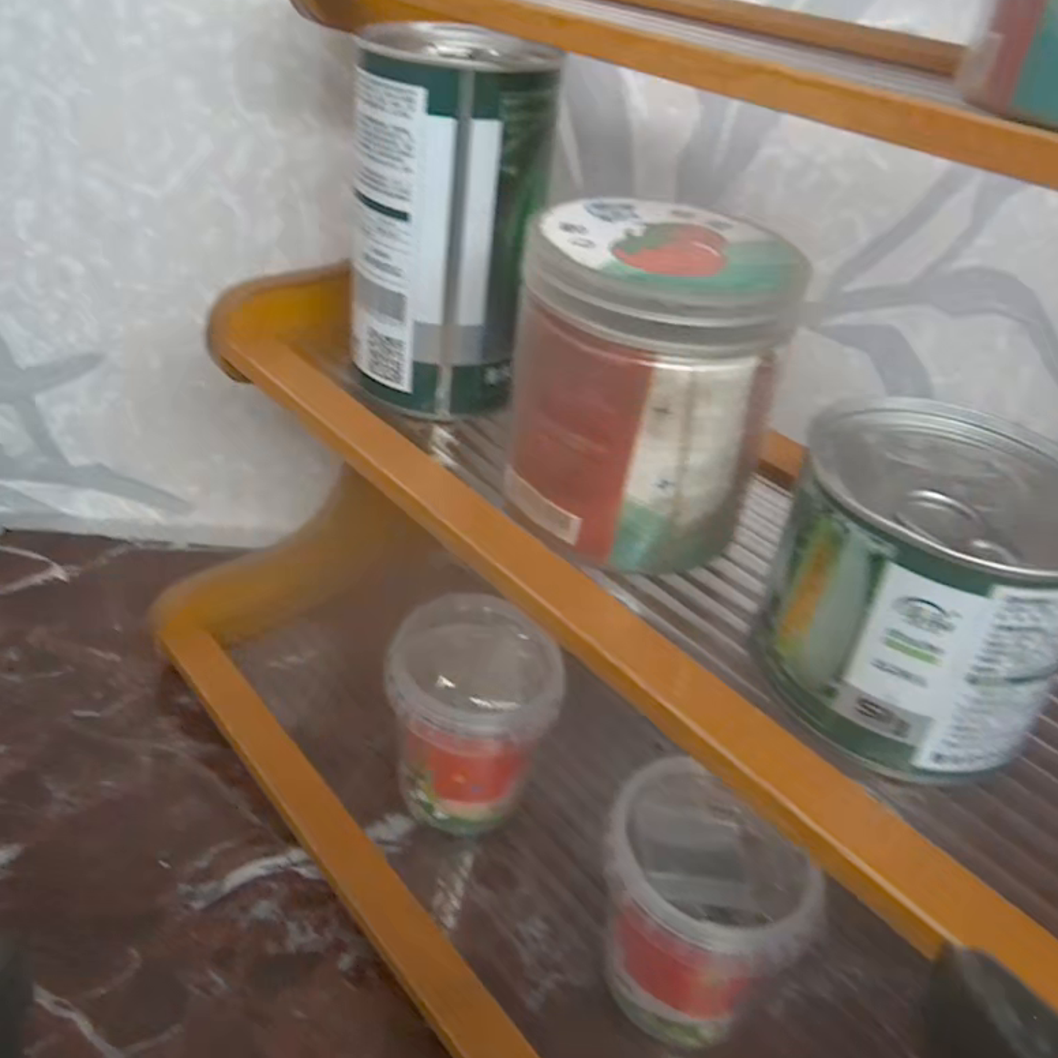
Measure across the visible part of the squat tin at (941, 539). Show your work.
Real span ≈ 9.4 cm
Edges: (831, 745), (1005, 422)
Apparent span = √((1005 - 831)² + (745 - 422)²) = 367 px
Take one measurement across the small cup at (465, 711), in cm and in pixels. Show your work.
Real span ≈ 6.3 cm
Edges: (384, 670), (536, 748)
Apparent span = √((536 - 384)² + (748 - 670)²) = 171 px
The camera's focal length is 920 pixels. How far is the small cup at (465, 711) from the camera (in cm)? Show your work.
Distance = focal length · real span / apparent span = 920 · 6.3 / 171 = 33.9 cm
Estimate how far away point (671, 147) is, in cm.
46.0
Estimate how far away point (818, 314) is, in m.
0.503
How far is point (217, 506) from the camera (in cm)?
56.4
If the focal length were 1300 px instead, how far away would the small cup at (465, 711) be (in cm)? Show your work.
Distance = focal length · real span / apparent span = 1300 · 6.3 / 171 = 47.9 cm
